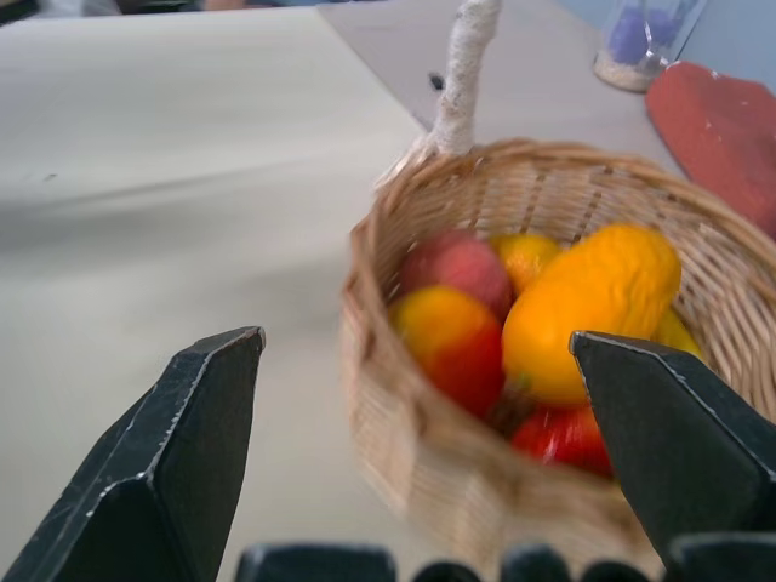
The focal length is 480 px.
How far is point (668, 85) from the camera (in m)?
0.506
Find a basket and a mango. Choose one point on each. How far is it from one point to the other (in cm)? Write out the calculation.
Basket: pixel (440, 467), depth ~ 15.6 cm
Mango: pixel (451, 334), depth ~ 19.9 cm
Gap in the image plane ~ 4.1 cm
Depth gap = 19.9 - 15.6 = 4.3 cm
Distance = sqrt(gap in the image plane**2 + depth gap**2) = sqrt(4.1**2 + 4.3**2) = 5.9 cm
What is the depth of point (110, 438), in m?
0.062
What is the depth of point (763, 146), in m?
0.425
